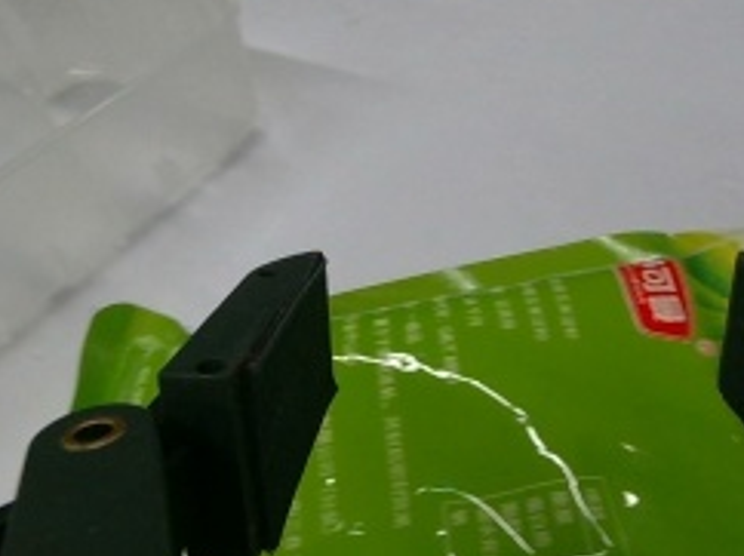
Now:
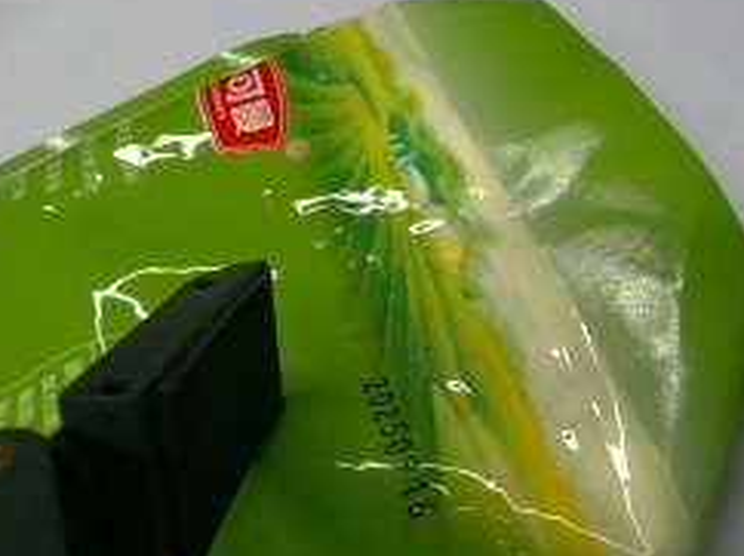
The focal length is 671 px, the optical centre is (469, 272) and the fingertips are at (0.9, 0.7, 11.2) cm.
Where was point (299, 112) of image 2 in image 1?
[704, 315]
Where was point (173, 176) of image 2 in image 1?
[607, 343]
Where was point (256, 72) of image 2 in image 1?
[666, 269]
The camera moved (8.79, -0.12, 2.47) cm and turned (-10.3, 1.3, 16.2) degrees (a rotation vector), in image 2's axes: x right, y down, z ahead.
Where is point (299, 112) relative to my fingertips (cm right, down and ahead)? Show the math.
In image 1: (704, 315)
Lens distortion: small
Without the rotation = (704, 315) rotated by (10.3, -1.3, -16.2) degrees = (676, 130)
Shift in x = 676 - 299 = 377 px
Pixels from centre = 676 - 469 = 207 px
Depth = (focal length · move right - pixels from centre · move ahead) / shift = (671 · 8.79 - 207 · 2.47) / 377 = (5898.09 - 511.29) / 377 = 5386.8 / 377 = 14.3 cm
Right of the camera = (x - centre x) · depth / focal length = (299 - 469) · 14.3 / 671 = -3.6 cm
Down from the camera = (y - centre y) · depth / focal length = (112 - 272) · 14.3 / 671 = -3.4 cm
From the fingertips = (right, down, depth) - fingertips = (-3.6, -3.4, 14.3) - (0.9, 0.7, 11.2) = (-4.5, -4.1, 3.1) cm
Would closing now pinch that exact spot? no
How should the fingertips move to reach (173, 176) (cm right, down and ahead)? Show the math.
In image 1: (607, 343)
Lens distortion: small
Without the rotation = (607, 343) rotated by (10.3, -1.3, -16.2) degrees = (589, 184)
Shift in x = 589 - 173 = 416 px
Pixels from centre = 589 - 469 = 120 px
Depth = (focal length · move right - pixels from centre · move ahead) / shift = (671 · 8.79 - 120 · 2.47) / 416 = (5898.09 - 296.4) / 416 = 5601.69 / 416 = 13.5 cm
Right of the camera = (x - centre x) · depth / focal length = (173 - 469) · 13.5 / 671 = -6.0 cm
Down from the camera = (y - centre y) · depth / focal length = (176 - 272) · 13.5 / 671 = -1.9 cm
From the fingertips = (right, down, depth) - fingertips = (-6.0, -1.9, 13.5) - (0.9, 0.7, 11.2) = (-6.9, -2.6, 2.3) cm
Would closing now pinch that exact spot? no
